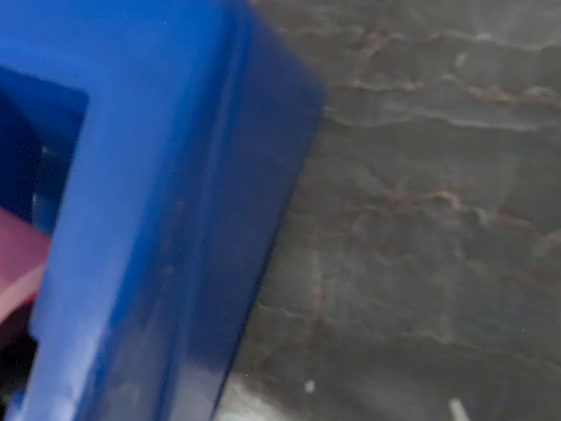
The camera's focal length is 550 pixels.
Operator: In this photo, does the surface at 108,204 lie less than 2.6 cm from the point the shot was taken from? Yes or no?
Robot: No
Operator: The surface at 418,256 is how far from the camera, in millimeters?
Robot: 119 mm
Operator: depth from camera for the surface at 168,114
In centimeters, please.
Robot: 6.0 cm
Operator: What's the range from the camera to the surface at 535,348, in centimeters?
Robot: 11.7 cm
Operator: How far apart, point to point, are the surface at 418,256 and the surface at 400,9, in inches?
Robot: 1.7 in
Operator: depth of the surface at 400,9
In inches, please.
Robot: 4.7 in
